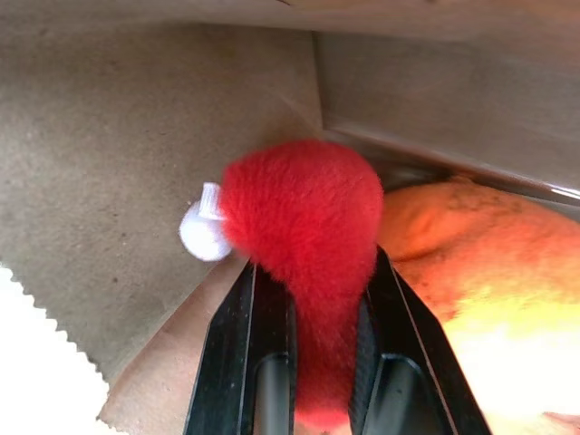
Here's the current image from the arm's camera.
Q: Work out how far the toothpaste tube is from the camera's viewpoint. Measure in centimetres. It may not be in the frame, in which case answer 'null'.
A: null
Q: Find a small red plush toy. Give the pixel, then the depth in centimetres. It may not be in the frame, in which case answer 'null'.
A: (304, 218), 6.6 cm
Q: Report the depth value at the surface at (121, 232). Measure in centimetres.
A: 7.1
